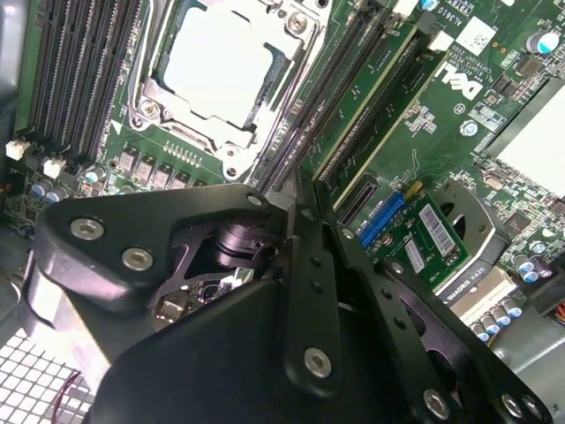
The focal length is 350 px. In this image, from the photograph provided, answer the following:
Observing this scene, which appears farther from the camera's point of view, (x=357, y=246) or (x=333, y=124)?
(x=333, y=124)

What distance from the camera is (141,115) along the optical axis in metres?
0.179

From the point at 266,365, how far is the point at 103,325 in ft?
0.104

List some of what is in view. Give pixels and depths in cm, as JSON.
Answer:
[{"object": "processor", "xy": [220, 65], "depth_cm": 16.2}]

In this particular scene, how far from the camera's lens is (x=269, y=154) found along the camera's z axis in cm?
18.7

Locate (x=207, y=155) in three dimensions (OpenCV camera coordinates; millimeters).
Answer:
(-40, -29, 192)

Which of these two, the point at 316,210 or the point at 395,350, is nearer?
the point at 395,350

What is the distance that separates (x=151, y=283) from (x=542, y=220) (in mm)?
214

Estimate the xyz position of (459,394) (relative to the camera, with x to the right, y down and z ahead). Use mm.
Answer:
(46, 48, 89)

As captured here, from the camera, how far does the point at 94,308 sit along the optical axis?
2.65 inches

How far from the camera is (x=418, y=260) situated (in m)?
0.152

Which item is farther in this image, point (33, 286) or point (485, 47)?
point (485, 47)

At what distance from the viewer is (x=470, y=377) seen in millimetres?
90

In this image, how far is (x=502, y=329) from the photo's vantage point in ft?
0.769

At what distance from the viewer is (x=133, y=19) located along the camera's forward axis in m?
0.160

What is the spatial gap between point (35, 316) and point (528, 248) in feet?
0.779

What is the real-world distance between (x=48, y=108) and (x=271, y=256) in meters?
0.156

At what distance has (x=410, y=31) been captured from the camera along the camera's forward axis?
5.43 inches
